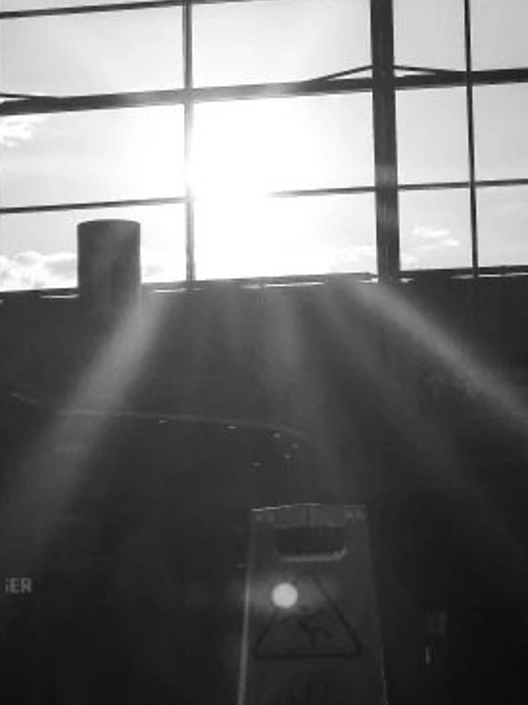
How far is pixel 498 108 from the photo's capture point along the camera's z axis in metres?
24.1

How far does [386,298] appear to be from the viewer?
78.6ft

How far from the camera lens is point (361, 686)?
358 inches

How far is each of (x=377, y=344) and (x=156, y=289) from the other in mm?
2947

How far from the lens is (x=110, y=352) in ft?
78.1

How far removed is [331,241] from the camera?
79.7 feet

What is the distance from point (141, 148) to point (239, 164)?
1334mm

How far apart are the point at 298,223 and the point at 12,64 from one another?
453 centimetres

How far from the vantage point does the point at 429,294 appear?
23993mm

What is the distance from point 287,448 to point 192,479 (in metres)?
1.33

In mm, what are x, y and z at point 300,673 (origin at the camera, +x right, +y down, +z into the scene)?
(173, 1523, 9137)

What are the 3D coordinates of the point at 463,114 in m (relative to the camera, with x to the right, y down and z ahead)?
(2.51, -2.99, 24.19)

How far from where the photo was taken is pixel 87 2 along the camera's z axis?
2528 cm

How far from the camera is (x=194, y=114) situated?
24982 millimetres

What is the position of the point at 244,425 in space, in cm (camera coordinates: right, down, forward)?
(-23, 89, 2339)

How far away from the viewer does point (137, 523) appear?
24621 millimetres

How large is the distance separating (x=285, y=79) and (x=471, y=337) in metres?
4.10

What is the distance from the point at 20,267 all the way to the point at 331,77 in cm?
475
